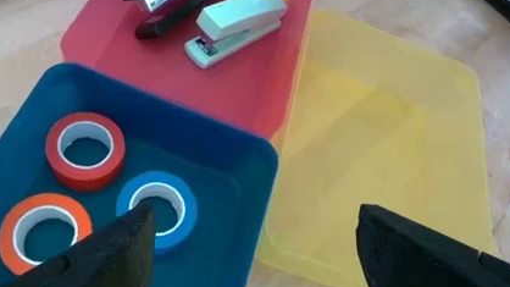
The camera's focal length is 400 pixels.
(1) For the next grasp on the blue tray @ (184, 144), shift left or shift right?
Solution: To center on the blue tray @ (184, 144), the arm must translate left.
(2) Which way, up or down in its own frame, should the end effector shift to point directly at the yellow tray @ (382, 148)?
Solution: In gripper coordinates, the vertical direction toward the yellow tray @ (382, 148) is down.
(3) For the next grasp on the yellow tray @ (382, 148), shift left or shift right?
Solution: To center on the yellow tray @ (382, 148), the arm must translate right.
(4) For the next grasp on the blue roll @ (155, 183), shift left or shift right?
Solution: To center on the blue roll @ (155, 183), the arm must translate left.
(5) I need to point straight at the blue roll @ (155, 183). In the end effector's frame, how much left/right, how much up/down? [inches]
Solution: To line the gripper up with the blue roll @ (155, 183) in its own frame, it should move 2.3 inches left and 3.1 inches down.
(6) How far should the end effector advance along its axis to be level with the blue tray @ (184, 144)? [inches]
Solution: To be level with the blue tray @ (184, 144), the gripper must still advance 8.8 inches.
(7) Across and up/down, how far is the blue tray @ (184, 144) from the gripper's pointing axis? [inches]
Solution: The sideways and vertical offset from the gripper's axis to the blue tray @ (184, 144) is 1.5 inches left and 2.3 inches down.
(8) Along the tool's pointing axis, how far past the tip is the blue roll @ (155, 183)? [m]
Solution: To be level with the blue roll @ (155, 183), the gripper must still advance 0.186 meters.
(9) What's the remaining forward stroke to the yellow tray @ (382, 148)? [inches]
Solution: Along the gripper's pointing direction, the yellow tray @ (382, 148) lies ahead of the fingertips by 11.6 inches.
